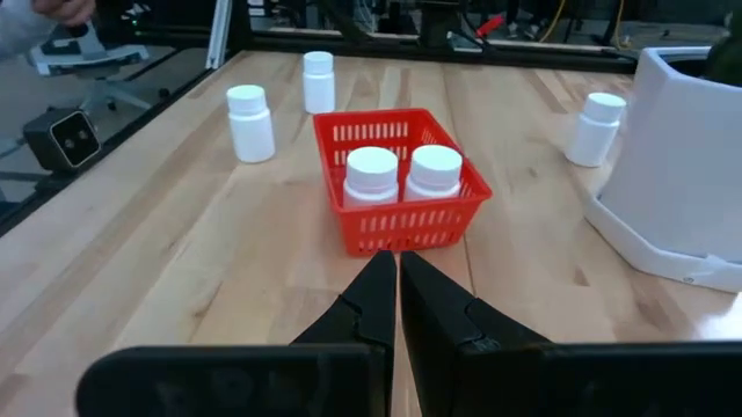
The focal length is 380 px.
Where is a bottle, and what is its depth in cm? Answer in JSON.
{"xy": [251, 123], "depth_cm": 36.6}
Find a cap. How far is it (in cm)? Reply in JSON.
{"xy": [246, 96], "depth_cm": 35.4}
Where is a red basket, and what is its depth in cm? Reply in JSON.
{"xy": [421, 225], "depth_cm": 27.2}
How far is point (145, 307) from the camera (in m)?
0.245
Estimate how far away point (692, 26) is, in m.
4.117
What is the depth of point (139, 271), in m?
0.270
